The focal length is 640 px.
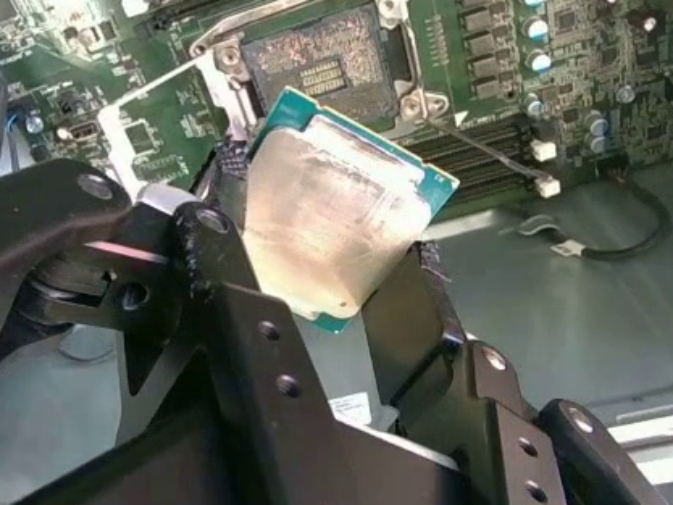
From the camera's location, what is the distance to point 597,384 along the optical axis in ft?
0.782

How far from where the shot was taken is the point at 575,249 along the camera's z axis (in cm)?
29.6

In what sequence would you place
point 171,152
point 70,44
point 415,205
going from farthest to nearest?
point 171,152 > point 70,44 > point 415,205

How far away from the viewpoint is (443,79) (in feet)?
0.958

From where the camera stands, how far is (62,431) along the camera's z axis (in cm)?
28.1

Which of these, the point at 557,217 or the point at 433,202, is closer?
the point at 433,202

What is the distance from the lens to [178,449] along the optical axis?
6.9 cm

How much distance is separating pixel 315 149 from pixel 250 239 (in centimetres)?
2.6

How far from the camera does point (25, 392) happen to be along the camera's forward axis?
31.5cm

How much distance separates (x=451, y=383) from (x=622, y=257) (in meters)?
0.195

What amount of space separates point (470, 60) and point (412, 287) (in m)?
0.174

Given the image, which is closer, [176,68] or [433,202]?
[433,202]

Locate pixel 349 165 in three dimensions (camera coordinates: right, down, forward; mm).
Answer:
(3, -19, 139)

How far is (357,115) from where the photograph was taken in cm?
29.5

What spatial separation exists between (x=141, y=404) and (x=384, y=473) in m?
0.040

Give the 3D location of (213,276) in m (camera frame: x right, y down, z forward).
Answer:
(-0.019, 0.004, 0.095)

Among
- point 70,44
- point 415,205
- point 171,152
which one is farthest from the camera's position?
point 171,152

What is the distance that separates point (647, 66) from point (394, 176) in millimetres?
208

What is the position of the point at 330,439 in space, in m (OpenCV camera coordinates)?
(-0.001, 0.022, 0.073)

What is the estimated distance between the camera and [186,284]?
0.097m

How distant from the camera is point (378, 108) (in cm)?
29.4

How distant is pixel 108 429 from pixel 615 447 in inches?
8.86

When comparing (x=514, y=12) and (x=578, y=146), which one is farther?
(x=578, y=146)
